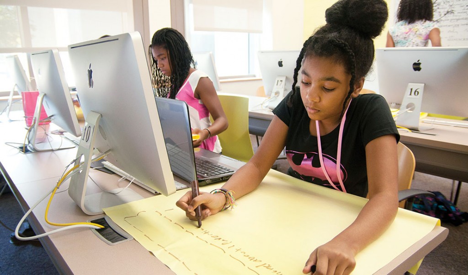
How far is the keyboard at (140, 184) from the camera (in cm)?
116.2
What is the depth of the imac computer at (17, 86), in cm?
222.3
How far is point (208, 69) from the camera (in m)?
2.965
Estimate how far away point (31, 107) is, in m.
2.045
